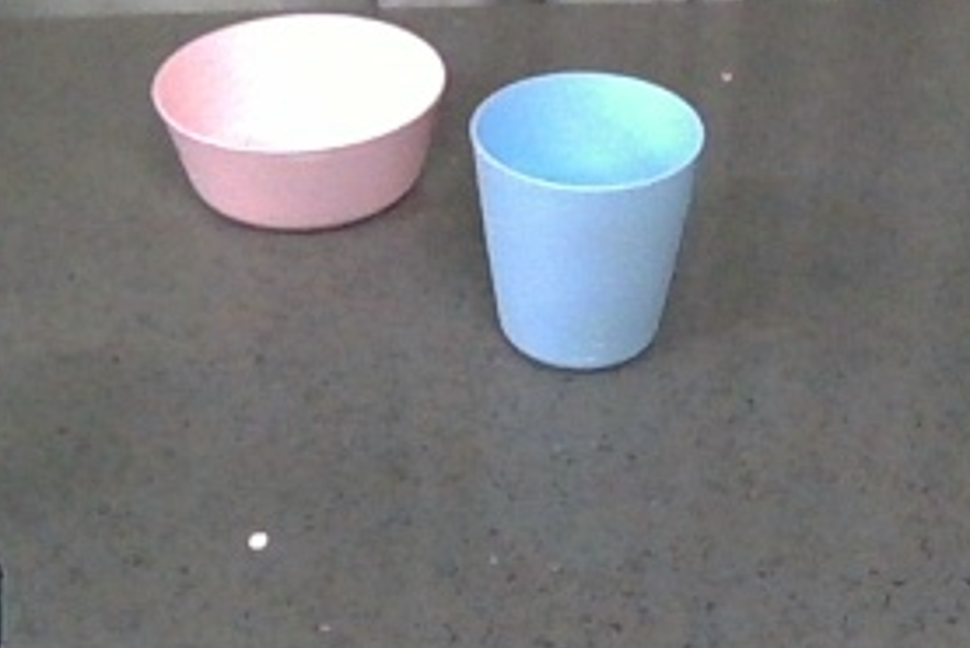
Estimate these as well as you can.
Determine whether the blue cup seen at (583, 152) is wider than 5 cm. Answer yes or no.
yes
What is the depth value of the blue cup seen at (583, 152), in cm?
50.6 cm
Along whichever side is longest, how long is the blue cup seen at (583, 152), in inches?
4.1 in
